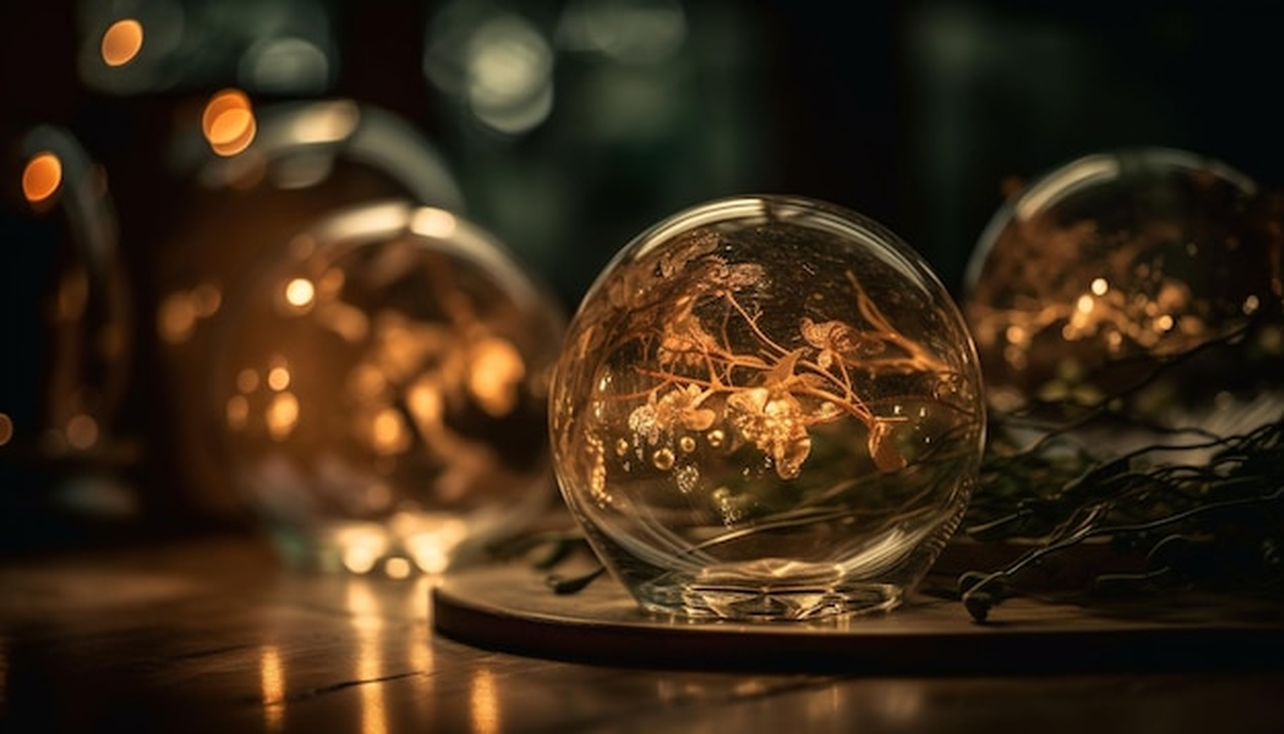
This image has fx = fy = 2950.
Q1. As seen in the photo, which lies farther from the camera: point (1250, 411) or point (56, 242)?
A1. point (56, 242)

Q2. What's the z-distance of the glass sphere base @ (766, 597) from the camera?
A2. 81.6 cm

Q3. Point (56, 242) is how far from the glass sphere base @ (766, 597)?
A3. 47.0 cm

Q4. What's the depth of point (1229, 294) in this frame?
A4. 93.6 cm

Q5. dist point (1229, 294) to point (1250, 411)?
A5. 5.5 cm

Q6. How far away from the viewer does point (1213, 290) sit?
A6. 93.9 cm

